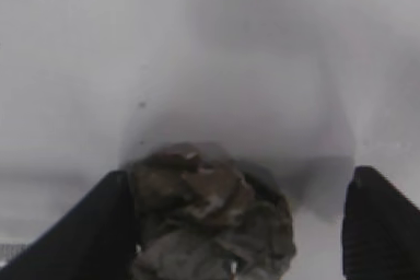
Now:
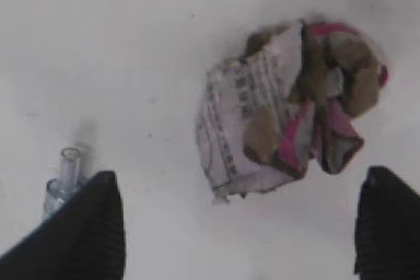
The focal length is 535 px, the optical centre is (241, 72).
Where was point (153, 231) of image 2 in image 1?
out of view
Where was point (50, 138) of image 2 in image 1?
out of view
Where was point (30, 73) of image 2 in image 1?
out of view
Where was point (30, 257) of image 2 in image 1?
on the gripper
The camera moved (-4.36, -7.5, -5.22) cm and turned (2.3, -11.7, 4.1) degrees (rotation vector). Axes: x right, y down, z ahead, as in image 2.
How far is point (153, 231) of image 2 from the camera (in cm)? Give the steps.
Match in image 1: out of view, so can't triangulate
Estimated depth ≈ 16.7 cm
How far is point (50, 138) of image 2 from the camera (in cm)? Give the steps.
Match in image 1: out of view, so can't triangulate
Estimated depth ≈ 16.1 cm
